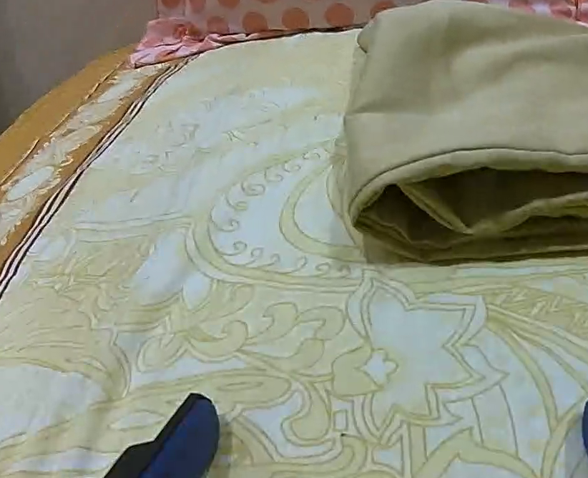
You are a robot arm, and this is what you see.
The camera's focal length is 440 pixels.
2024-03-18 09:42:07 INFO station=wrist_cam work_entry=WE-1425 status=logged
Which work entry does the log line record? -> WE-1425
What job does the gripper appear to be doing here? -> It seems to be handling or folding a piece of cloth on a bed.
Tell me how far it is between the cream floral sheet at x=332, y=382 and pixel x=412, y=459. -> about 3.7 cm
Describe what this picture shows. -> A folded olive-beige cloth lies on a pale yellow and white patterned bed sheet, with pink polka-dot fabric behind it and dark blue gripper tips at the lower edge.
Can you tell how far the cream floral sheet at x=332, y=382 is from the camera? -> about 13.8 cm
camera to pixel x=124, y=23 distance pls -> about 65.2 cm
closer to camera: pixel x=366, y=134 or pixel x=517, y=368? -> pixel x=517, y=368
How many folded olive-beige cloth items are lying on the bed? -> There is one folded olive-beige cloth item.
